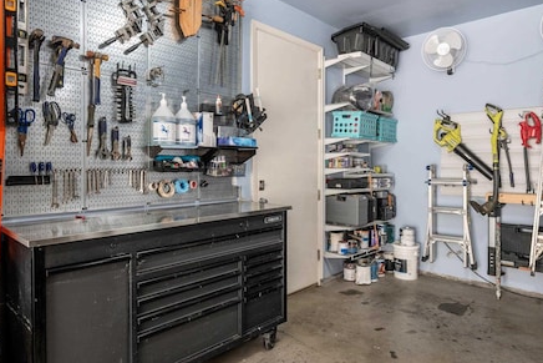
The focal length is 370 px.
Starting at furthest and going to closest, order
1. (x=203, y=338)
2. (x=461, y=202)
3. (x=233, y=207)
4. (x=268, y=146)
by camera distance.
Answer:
(x=461, y=202) → (x=268, y=146) → (x=233, y=207) → (x=203, y=338)

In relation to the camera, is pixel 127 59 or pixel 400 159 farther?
pixel 400 159

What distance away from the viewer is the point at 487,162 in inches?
141

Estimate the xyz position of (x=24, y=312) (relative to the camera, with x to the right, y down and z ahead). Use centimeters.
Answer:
(-102, 54, 158)

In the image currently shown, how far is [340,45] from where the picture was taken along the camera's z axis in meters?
3.71

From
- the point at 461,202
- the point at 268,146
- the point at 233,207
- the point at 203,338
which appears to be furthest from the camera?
the point at 461,202

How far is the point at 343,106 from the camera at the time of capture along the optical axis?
371 cm

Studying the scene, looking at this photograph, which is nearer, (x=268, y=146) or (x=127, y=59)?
(x=127, y=59)

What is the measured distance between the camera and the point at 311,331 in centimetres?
272

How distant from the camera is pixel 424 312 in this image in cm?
306

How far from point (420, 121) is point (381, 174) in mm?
723

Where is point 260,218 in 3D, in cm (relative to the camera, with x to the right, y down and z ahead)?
(-6, 23, 234)

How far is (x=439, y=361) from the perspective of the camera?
2322 mm

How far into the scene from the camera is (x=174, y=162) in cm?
241

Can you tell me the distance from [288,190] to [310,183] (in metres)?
0.34

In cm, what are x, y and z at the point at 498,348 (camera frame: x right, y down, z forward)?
(153, 112, 248)

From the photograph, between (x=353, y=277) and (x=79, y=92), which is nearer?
(x=79, y=92)

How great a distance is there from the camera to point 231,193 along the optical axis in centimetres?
289

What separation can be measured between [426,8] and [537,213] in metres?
2.09

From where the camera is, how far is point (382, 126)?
3941mm

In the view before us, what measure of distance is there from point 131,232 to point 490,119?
3.44 metres

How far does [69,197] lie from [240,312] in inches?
46.2

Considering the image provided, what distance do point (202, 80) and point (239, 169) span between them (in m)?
0.72
